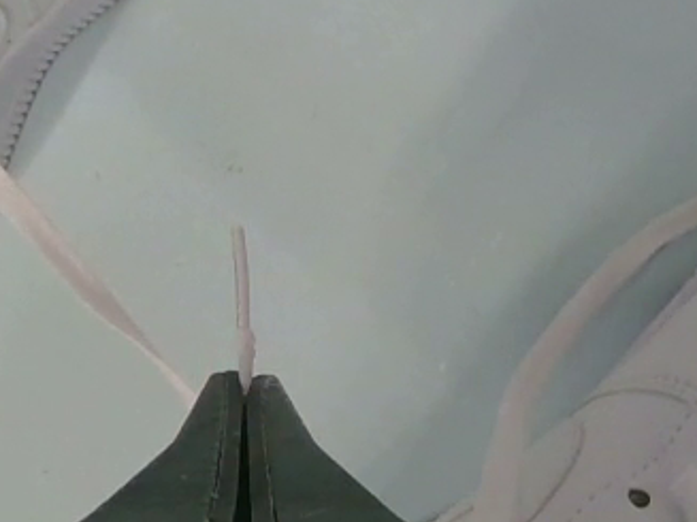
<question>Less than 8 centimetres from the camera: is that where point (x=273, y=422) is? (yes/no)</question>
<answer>No.</answer>
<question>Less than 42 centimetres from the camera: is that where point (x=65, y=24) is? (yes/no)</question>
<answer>Yes.</answer>
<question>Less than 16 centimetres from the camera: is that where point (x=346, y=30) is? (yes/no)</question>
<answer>No.</answer>
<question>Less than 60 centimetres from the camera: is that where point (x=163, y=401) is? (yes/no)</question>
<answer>Yes.</answer>
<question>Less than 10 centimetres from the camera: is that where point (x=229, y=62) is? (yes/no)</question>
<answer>No.</answer>
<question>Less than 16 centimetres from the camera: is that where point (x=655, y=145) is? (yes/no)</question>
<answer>No.</answer>
